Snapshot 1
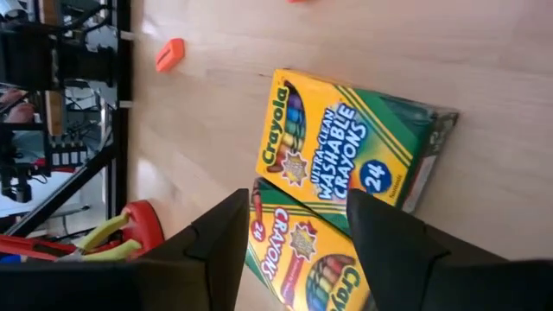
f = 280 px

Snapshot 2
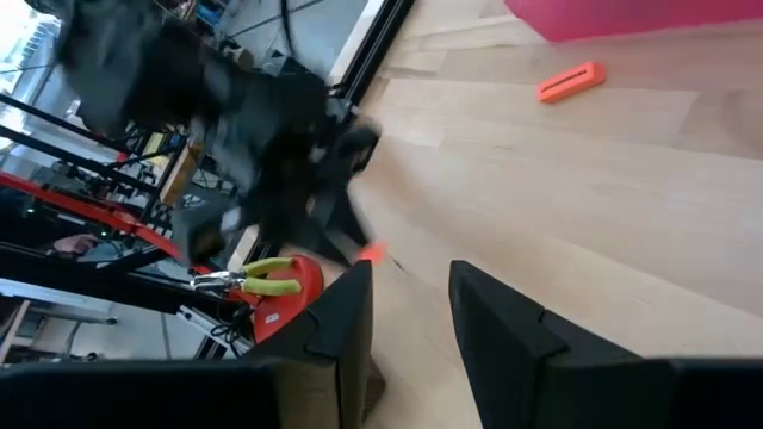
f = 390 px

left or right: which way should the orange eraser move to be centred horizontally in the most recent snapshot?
left
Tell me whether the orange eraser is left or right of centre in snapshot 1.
left
